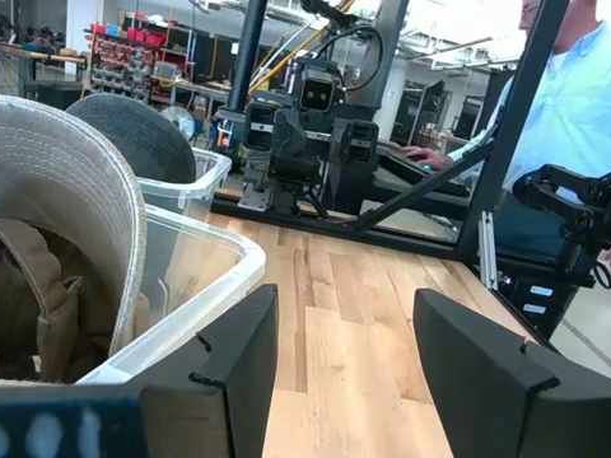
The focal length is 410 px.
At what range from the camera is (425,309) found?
0.097 metres

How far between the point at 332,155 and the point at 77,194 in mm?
436

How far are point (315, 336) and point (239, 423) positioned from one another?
382 mm

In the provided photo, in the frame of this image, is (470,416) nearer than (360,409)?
Yes

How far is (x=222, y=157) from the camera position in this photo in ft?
1.702

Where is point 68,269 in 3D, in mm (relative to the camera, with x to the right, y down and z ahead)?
(-134, 23, 234)

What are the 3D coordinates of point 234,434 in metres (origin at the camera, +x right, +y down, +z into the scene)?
(-0.011, 0.033, 0.066)

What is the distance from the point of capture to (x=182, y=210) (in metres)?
0.372

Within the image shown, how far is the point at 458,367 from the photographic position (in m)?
0.081

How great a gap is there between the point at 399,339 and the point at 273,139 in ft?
1.021

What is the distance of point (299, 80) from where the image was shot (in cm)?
58.3

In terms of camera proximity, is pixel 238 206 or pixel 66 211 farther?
pixel 238 206

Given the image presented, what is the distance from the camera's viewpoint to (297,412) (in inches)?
13.04

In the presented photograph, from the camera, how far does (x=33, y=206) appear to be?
22.6 centimetres

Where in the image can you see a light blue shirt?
(598,108)

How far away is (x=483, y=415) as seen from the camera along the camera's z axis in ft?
0.237

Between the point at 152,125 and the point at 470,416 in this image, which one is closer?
the point at 470,416

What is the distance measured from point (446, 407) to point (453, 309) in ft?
0.068
